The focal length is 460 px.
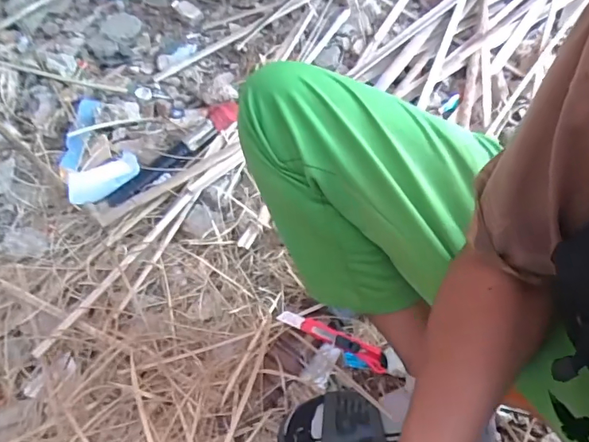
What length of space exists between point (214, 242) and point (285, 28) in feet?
2.010

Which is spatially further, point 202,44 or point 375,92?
point 202,44

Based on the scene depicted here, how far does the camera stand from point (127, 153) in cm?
91.9

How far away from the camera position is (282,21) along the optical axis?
1118mm

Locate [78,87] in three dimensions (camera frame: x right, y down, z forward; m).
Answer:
(-0.479, -0.296, 1.055)

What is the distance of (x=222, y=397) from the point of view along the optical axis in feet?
2.148

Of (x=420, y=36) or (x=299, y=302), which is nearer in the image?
(x=299, y=302)

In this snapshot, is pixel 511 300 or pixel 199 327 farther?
pixel 199 327

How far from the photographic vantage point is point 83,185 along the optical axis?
0.859m

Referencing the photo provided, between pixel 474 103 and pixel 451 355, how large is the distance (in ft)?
2.334

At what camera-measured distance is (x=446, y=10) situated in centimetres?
100.9

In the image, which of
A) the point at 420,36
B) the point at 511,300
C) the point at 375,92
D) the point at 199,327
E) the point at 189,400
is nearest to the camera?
the point at 511,300

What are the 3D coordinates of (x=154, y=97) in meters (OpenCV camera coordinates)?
(-0.308, -0.272, 1.042)

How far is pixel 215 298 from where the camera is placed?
78.4cm

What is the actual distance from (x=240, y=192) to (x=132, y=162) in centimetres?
22.0

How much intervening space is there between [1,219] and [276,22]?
2.378 feet

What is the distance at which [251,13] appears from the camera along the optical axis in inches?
45.00

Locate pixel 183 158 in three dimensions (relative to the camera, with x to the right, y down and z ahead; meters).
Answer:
(-0.210, -0.117, 0.886)

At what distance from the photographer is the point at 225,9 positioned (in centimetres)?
116.7

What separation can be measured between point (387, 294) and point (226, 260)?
0.331 meters

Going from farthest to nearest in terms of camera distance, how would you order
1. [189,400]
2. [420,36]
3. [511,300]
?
[420,36] > [189,400] > [511,300]

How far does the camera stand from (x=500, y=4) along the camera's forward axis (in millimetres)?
1071

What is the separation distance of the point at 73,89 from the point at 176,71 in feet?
0.747
